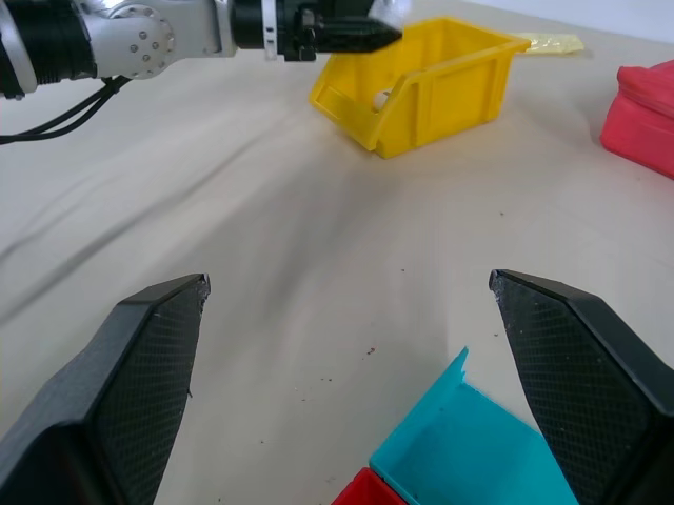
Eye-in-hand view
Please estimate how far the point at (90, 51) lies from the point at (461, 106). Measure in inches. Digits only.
12
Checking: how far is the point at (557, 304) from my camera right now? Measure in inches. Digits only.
3
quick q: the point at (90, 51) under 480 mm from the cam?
yep
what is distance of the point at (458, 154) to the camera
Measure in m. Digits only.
0.38
